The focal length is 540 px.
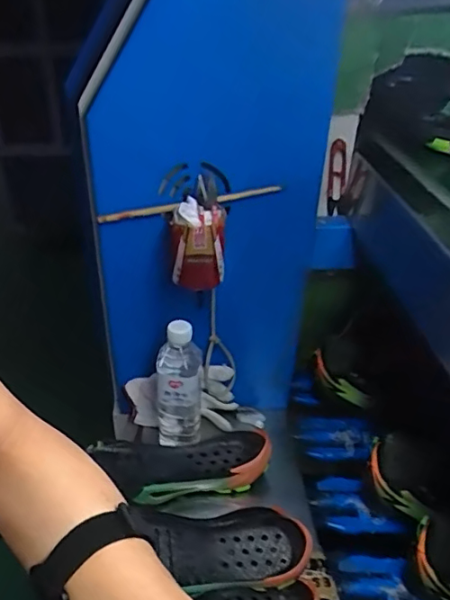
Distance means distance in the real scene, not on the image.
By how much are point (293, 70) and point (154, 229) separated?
0.844 feet

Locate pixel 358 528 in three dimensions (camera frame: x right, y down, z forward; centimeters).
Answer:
(18.4, 31.8, 71.8)

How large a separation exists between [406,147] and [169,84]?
0.41 metres

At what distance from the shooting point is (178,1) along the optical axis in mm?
842

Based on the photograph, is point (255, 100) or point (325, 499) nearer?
point (325, 499)

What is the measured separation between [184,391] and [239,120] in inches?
16.72

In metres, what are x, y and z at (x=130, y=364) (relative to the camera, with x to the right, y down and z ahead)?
(-0.146, 0.104, 0.819)

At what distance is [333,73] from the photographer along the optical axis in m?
0.72

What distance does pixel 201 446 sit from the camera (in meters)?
0.76

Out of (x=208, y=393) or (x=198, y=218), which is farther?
(x=208, y=393)

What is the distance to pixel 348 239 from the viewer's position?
2.467ft

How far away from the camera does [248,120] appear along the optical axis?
0.88 meters

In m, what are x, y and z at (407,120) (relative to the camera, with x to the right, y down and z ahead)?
(0.218, -0.205, 0.766)

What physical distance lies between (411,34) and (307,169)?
0.17 m

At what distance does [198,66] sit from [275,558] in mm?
697

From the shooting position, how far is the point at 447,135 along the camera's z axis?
0.73 meters

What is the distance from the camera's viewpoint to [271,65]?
77.7 cm

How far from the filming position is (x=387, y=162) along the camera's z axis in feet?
2.41

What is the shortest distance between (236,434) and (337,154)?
0.39 m

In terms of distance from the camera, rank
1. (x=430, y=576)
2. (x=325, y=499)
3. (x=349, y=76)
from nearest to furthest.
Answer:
1. (x=430, y=576)
2. (x=349, y=76)
3. (x=325, y=499)

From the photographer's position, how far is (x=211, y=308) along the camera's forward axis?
31.88 inches

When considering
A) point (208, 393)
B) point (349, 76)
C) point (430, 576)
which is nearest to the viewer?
point (430, 576)

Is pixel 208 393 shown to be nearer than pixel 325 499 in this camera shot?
No
